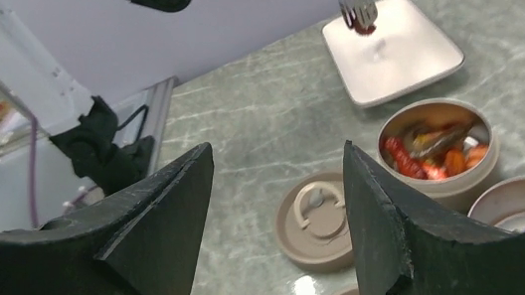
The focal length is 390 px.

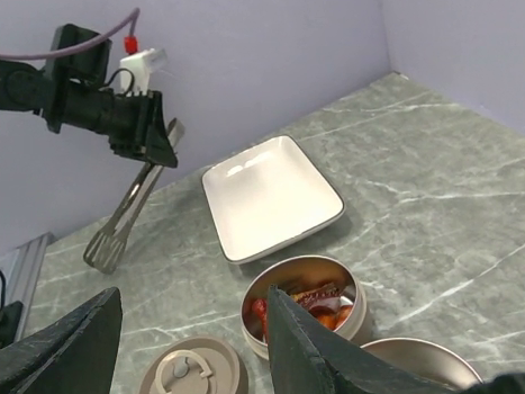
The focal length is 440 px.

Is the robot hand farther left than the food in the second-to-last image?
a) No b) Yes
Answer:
b) Yes
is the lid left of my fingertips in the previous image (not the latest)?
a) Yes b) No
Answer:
b) No
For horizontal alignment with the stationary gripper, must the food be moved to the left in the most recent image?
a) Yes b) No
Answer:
a) Yes
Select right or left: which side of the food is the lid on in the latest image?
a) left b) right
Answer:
a) left
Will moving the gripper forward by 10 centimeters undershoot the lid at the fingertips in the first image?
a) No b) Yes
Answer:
a) No
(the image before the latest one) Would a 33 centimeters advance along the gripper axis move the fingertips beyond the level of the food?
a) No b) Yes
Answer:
b) Yes
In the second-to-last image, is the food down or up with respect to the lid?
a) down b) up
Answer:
b) up
